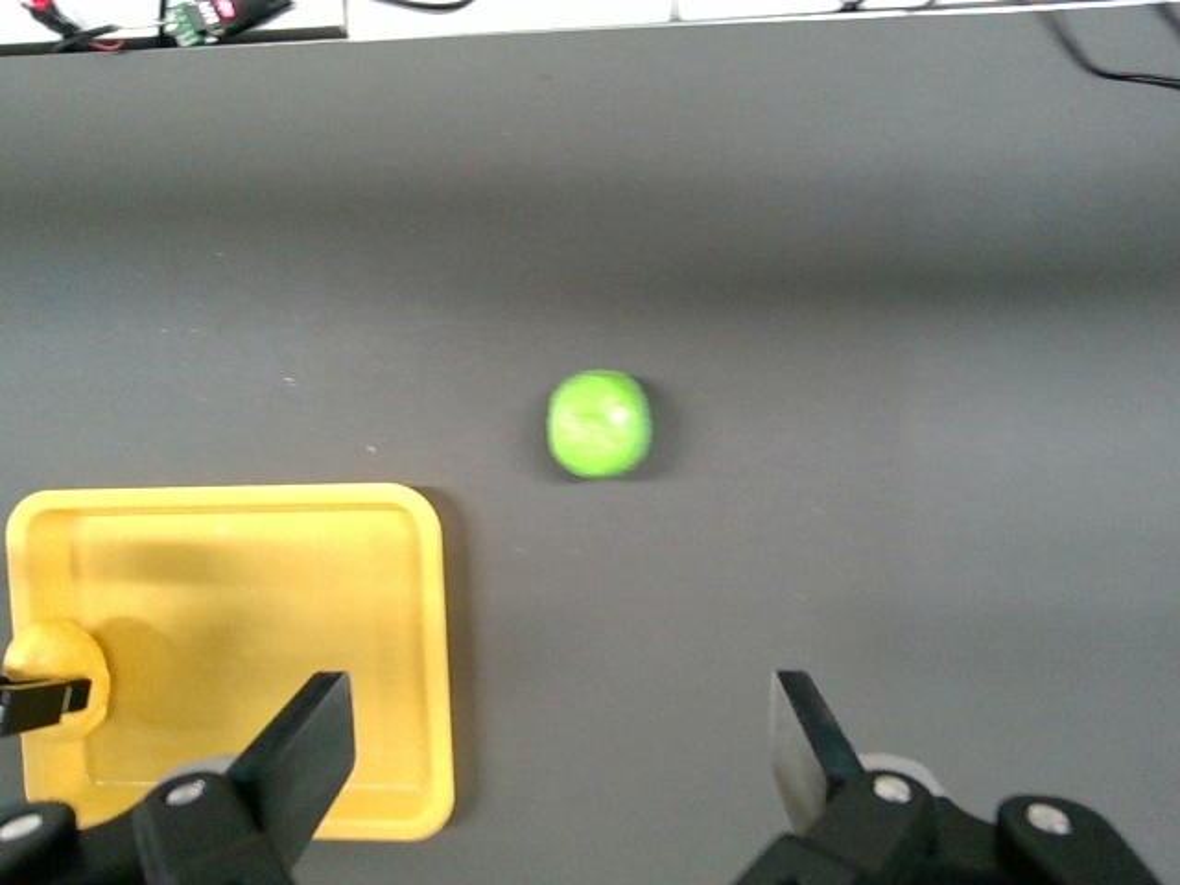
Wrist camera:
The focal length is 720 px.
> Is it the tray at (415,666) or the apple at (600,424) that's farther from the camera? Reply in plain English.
From the camera's viewpoint, the farther of the tray at (415,666) and the apple at (600,424) is the tray.
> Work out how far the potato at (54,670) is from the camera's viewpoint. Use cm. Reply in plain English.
The range from the camera to the potato at (54,670) is 50.4 cm.
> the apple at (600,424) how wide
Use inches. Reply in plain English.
Side to side, the width of the apple at (600,424) is about 2.7 in.
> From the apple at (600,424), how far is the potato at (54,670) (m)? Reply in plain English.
The 3D distance between the apple at (600,424) and the potato at (54,670) comes to 0.429 m.
